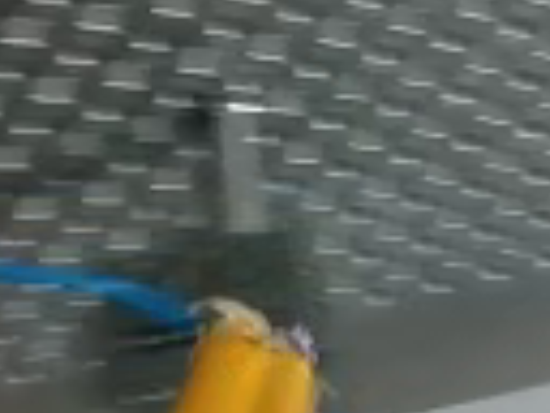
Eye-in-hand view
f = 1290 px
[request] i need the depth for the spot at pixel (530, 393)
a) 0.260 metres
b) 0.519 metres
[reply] b) 0.519 metres
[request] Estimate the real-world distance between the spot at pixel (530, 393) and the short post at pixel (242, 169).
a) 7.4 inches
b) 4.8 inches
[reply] a) 7.4 inches
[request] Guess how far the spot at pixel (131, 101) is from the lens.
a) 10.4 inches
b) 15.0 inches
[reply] b) 15.0 inches
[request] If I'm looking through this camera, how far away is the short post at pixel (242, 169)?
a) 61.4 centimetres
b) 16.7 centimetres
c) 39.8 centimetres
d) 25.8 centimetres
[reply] c) 39.8 centimetres
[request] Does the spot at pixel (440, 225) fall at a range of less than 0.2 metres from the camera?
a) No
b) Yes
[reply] a) No
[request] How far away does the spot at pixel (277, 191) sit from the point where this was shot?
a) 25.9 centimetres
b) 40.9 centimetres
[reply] b) 40.9 centimetres
